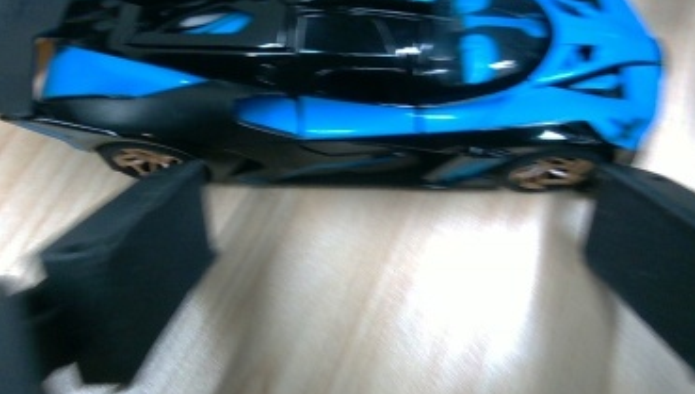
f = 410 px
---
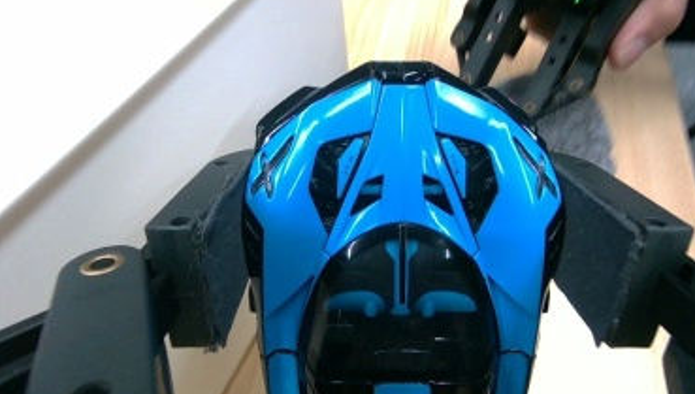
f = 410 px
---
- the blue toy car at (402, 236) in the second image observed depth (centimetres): 7.5
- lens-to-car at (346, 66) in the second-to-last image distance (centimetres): 7.9
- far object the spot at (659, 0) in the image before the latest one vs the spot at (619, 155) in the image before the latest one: spot at (659, 0) in the image before the latest one
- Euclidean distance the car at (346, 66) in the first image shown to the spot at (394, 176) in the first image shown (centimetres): 3.1
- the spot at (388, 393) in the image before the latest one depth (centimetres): 8.7
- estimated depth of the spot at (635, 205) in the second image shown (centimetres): 7.1
